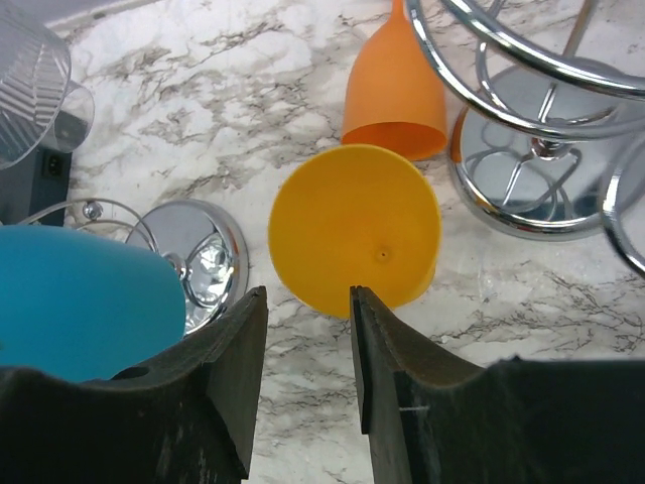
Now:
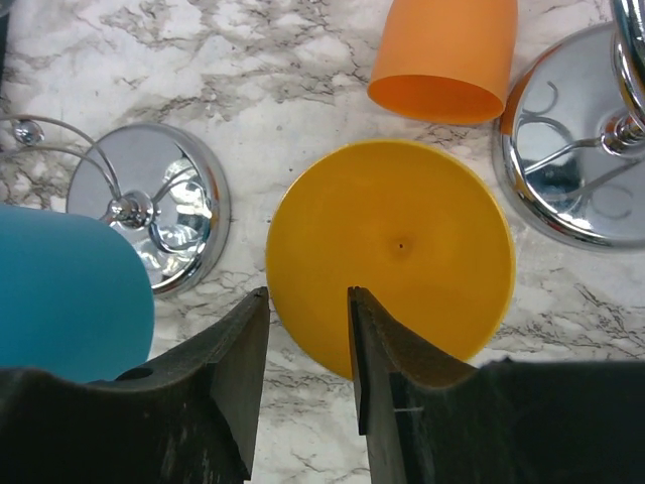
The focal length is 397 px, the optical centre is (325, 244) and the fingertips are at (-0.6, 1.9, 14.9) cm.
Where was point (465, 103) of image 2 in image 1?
[420, 141]
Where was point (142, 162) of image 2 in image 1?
[175, 230]
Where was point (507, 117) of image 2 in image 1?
[455, 147]
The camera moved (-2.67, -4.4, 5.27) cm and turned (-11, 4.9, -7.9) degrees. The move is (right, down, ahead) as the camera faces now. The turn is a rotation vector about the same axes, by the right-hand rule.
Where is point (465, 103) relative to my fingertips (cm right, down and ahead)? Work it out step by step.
In image 1: (420, 141)
Lens distortion: small
With the camera's turn undone = (420, 141) rotated by (11, -4.9, 7.9) degrees = (409, 70)
Disparity in x = 409 − 465 = -56 px
Pixels from centre = 409 − 325 = 84 px
Depth = (focal length × move right − pixels from centre × move ahead) ÷ disparity = (397 × (-2.67) − 84 × 5.27) ÷ (-56) = (-1059.99 − 442.68) ÷ (-56) = -1502.67 ÷ (-56) = 26.8 cm
Right of the camera ≈ 9.5 cm
Down from the camera ≈ -9.7 cm
Offset = (right, down, depth) − fingertips = (9.5, -9.7, 26.8) − (-0.6, 1.9, 14.9) = (10.1, -11.6, 11.9) cm
Between the fingers? no
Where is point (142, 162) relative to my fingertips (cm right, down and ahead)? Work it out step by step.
In image 1: (175, 230)
Lens distortion: small
With the camera's turn undone = (175, 230) rotated by (11, -4.9, 7.9) degrees = (138, 126)
Disparity in y = 126 − 162 = -36 px
Pixels from centre = 126 − 244 = -118 px
Depth = (focal length × move down − pixels from centre × move ahead) ÷ disparity = (397 × (-4.4) − (-118) × 5.27) ÷ (-36) = (-1746.8 − (-621.86)) ÷ (-36) = -1124.94 ÷ (-36) = 31.2 cm
Right of the camera ≈ -14.5 cm
Down from the camera ≈ -6.6 cm
Offset = (right, down, depth) − fingertips = (-14.5, -6.6, 31.2) − (-0.6, 1.9, 14.9) = (-13.9, -8.5, 16.3) cm
Between the fingers? no
